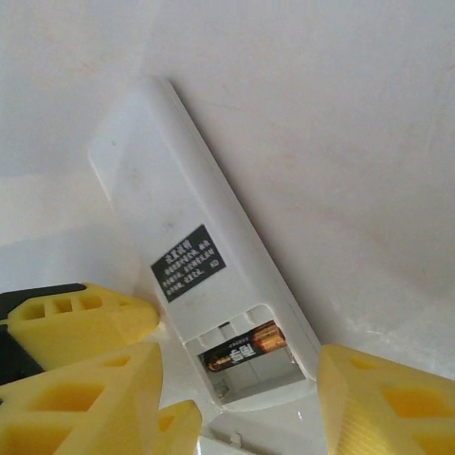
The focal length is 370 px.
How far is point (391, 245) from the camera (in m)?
0.113
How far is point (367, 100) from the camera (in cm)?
10.9
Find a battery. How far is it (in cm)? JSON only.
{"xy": [241, 348], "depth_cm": 13.8}
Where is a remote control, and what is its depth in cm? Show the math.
Position in the image: (161, 180)
Edge pixels: (116, 110), (280, 401)
Apparent span = √((280 - 116)² + (401 - 110)²) = 334 px
Real span ≈ 12.8 cm
Distance from the camera = focal length · real span / apparent span = 370 · 12.8 / 334 = 14.2 cm
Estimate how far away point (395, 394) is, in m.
0.070
